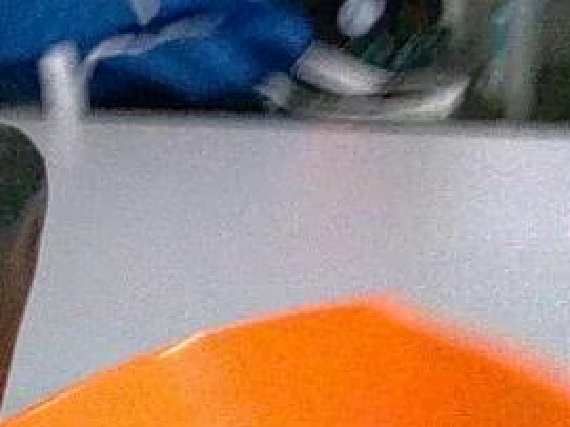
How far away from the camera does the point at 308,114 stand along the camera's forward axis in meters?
0.809

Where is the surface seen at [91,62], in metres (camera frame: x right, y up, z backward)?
(-0.177, 0.138, -0.764)

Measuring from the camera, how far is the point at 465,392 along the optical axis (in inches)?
10.70

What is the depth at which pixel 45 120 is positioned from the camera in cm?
75.6

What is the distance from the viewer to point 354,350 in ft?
0.970

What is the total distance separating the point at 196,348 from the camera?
290 mm

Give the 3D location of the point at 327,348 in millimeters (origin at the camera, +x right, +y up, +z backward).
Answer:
(14, -45, -298)

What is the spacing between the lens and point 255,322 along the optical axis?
300 millimetres

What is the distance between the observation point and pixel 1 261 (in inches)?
3.25

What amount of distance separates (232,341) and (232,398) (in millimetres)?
19

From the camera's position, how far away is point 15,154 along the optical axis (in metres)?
0.089

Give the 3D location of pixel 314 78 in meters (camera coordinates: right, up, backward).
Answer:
(0.028, 0.133, -0.835)

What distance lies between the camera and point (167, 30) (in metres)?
0.784
